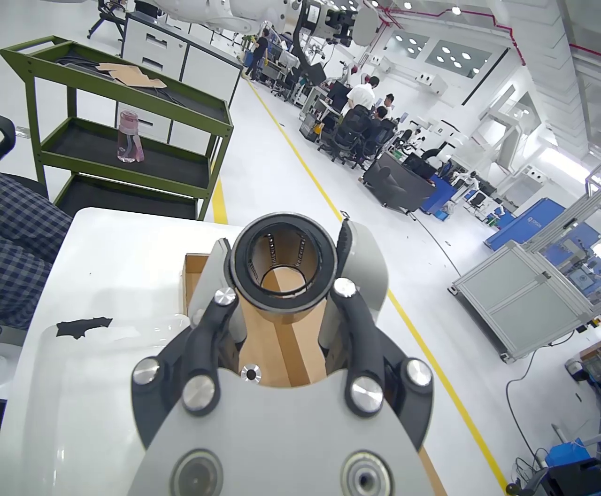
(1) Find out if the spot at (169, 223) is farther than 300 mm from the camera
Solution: Yes.
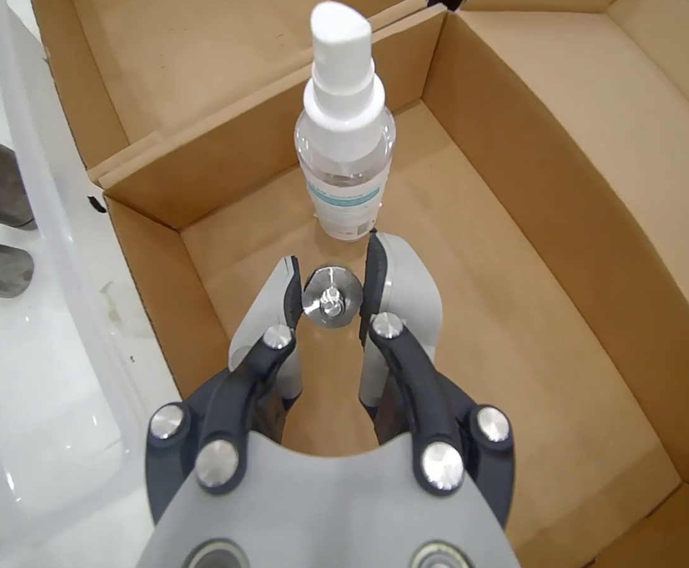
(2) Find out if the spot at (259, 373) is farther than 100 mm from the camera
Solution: No.
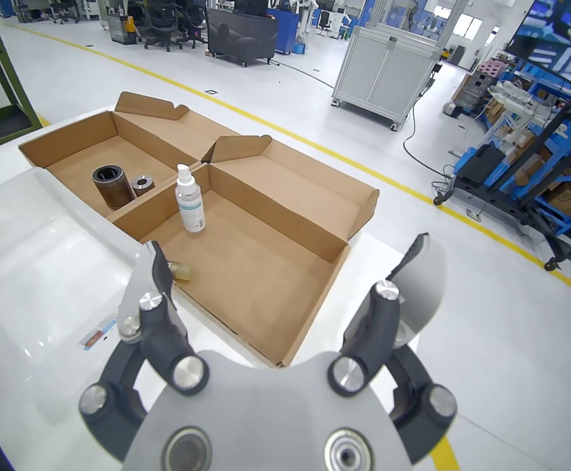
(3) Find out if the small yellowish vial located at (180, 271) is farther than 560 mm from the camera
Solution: No.
